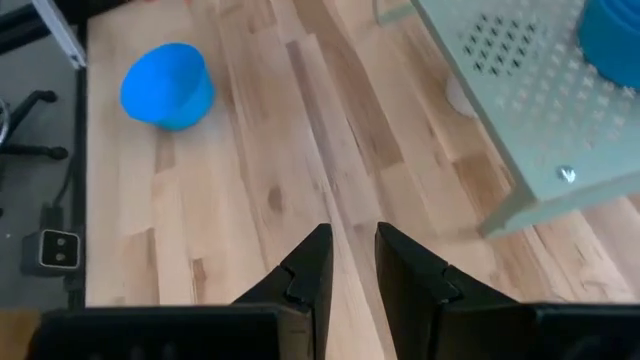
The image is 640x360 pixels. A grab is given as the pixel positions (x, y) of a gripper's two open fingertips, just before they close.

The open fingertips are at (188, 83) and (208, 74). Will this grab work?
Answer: No

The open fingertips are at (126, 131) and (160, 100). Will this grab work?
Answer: Yes

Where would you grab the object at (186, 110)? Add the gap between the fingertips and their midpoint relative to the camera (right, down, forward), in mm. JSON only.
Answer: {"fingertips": [[179, 89], [213, 58]], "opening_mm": 64, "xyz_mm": [-180, -149, 448]}

